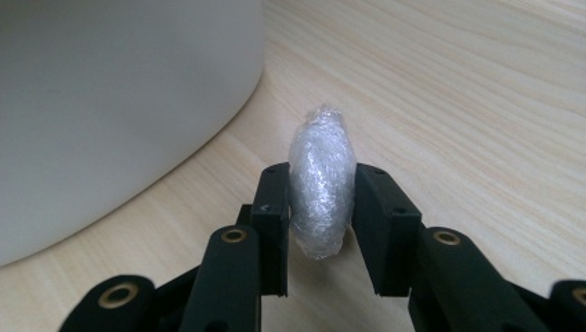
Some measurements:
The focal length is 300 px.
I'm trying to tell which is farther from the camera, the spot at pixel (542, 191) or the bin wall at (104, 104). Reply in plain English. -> Given the spot at pixel (542, 191) and the bin wall at (104, 104), the farther one from the lens is the spot at pixel (542, 191).
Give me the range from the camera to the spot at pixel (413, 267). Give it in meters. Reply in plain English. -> Seen from the camera, the spot at pixel (413, 267) lies at a depth of 0.07 meters.
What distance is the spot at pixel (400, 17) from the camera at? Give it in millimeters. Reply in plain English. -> From the viewpoint of this photo, the spot at pixel (400, 17) is 179 millimeters away.
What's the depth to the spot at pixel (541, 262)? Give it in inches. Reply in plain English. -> In this image, the depth of the spot at pixel (541, 262) is roughly 4 inches.
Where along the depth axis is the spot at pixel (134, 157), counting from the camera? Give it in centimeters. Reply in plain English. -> The z-distance from the camera to the spot at pixel (134, 157) is 11 centimeters.
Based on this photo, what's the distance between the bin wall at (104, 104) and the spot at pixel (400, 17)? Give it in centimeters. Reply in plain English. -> The actual distance between the bin wall at (104, 104) and the spot at pixel (400, 17) is close to 17 centimeters.
